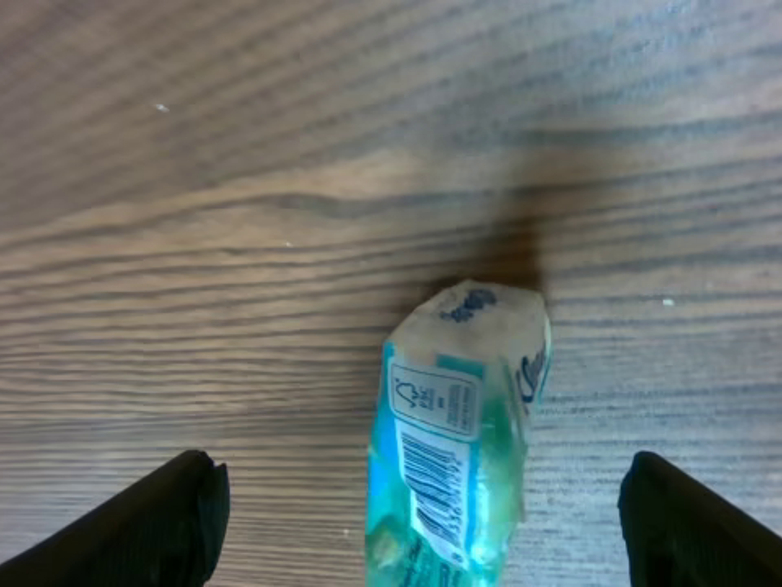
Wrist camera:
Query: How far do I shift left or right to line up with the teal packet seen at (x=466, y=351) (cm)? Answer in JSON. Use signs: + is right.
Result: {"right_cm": 1.3}
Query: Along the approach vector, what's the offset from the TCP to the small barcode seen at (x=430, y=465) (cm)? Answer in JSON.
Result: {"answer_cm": 1.0}
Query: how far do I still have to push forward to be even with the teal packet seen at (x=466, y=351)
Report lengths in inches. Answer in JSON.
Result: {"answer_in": 0.7}
